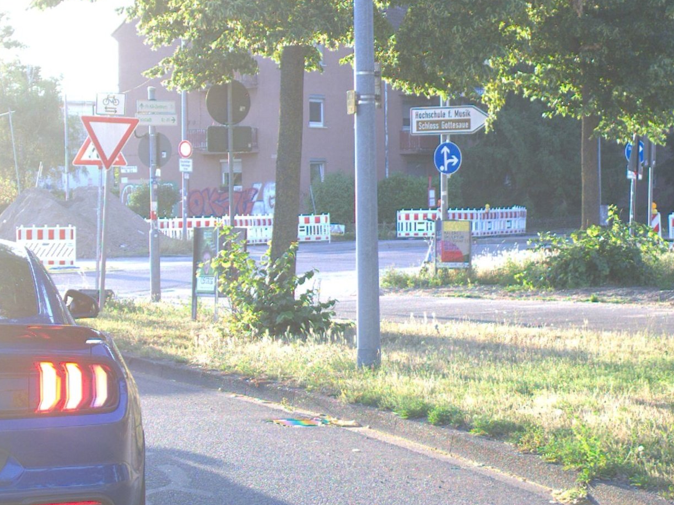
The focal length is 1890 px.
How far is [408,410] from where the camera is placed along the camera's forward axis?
12.8 m

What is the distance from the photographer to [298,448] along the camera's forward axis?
11.7 metres

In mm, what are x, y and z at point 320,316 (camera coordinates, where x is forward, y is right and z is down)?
(20884, -184, 707)

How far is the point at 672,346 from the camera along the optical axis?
17519 millimetres

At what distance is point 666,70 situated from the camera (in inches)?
1165

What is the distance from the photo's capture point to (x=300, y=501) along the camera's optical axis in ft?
31.1

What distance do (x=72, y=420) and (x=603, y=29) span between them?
80.2ft

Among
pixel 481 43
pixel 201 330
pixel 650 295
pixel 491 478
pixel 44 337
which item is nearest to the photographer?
pixel 44 337

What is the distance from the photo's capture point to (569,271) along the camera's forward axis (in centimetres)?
3158

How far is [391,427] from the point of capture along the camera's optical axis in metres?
12.8

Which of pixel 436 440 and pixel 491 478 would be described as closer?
pixel 491 478

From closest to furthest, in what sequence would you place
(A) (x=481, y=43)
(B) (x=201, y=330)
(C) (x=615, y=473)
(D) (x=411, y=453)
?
(C) (x=615, y=473)
(D) (x=411, y=453)
(A) (x=481, y=43)
(B) (x=201, y=330)

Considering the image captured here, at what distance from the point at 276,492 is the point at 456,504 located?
41.2 inches

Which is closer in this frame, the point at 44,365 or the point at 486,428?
the point at 44,365

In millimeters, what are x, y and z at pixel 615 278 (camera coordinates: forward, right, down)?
(30970, 4577, 430)

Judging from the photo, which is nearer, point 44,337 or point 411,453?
point 44,337

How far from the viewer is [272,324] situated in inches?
818

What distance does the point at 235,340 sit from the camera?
19.8 m

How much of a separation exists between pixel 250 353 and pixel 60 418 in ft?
34.9

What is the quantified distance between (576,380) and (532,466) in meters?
3.96

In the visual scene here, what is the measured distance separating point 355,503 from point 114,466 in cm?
279

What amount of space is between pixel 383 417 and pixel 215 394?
8.61ft

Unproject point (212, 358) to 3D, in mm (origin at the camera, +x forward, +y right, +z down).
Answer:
(17299, -1139, 962)
